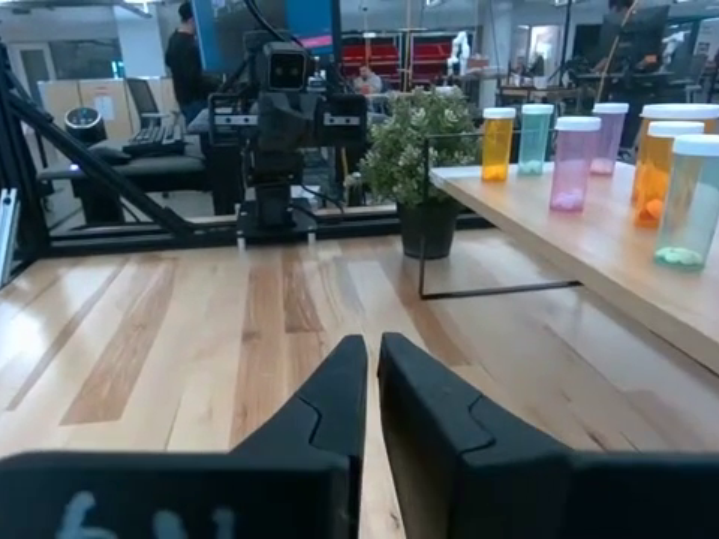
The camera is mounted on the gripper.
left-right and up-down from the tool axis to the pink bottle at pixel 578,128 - 16cm to the right; 3cm up
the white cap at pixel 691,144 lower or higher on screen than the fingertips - higher
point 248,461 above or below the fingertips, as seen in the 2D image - below
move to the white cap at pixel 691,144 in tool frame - 16cm to the right; 3cm up; 14cm forward
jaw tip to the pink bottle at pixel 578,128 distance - 28cm
